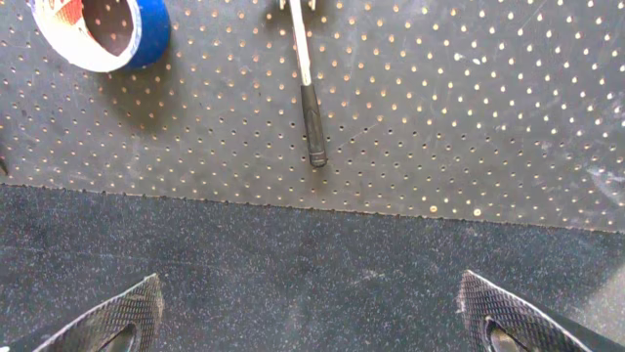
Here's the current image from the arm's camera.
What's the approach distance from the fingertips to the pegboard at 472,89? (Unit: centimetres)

About 24.1 centimetres.

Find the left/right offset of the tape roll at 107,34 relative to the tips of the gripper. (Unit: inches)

8.0 inches to the left.

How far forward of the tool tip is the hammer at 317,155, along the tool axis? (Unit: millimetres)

About 235 millimetres.

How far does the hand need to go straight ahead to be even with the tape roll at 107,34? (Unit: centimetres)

About 26.3 centimetres.

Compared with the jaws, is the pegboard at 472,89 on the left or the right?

Right.

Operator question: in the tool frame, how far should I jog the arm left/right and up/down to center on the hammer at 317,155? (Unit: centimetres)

0.3 centimetres to the right; 6.5 centimetres down.

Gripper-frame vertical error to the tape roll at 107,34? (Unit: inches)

2.0 inches up.

